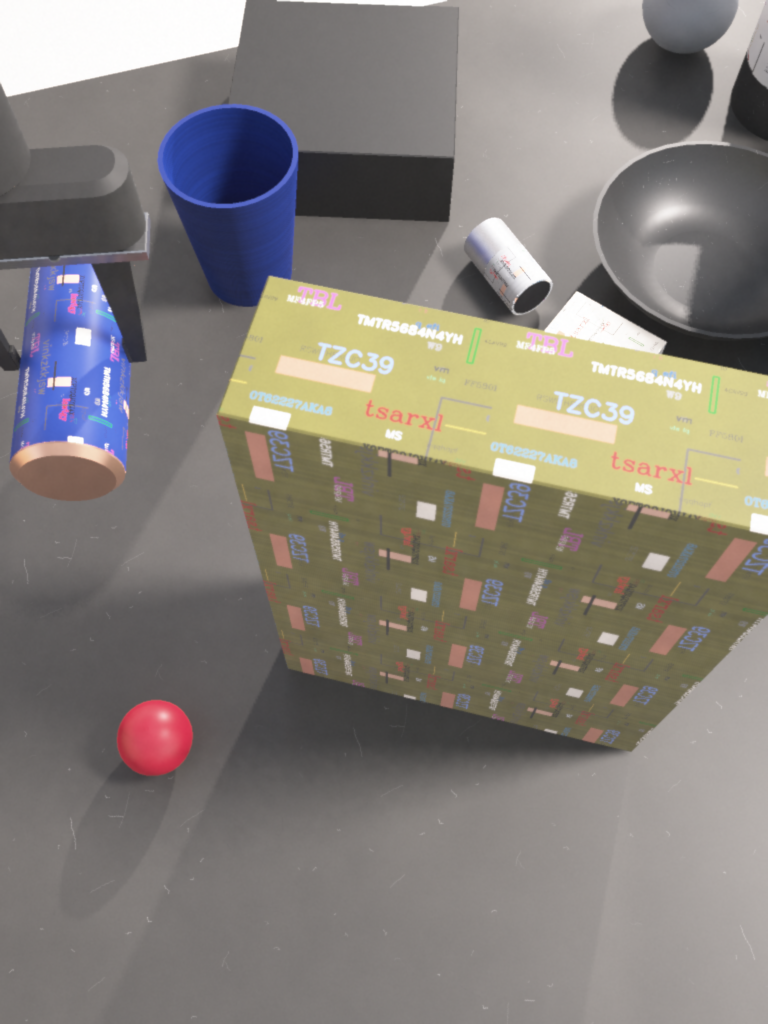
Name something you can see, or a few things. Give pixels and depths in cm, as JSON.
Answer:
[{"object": "ball", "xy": [154, 738], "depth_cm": 52.2}, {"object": "battery", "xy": [507, 266], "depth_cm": 67.0}]

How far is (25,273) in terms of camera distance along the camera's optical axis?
0.706m

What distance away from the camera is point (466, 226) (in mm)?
725

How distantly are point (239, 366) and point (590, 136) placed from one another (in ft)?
1.743

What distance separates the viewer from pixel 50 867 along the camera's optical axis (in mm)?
531

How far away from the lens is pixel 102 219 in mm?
402

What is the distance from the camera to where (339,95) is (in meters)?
0.696

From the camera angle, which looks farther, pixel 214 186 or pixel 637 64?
pixel 637 64

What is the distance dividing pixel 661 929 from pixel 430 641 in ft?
0.660

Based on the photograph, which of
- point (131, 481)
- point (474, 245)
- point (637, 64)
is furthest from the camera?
point (637, 64)

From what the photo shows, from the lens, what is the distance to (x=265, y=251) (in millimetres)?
640

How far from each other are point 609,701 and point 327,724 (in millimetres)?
163

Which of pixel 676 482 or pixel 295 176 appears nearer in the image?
pixel 676 482

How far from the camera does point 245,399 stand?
0.330 meters

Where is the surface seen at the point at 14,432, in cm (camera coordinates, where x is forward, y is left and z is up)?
(47.2, 17.4, 3.7)

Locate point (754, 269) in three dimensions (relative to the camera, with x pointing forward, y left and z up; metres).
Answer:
(0.703, -0.260, 0.170)

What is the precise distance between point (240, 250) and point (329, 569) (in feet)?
0.939

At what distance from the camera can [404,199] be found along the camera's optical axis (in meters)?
0.708
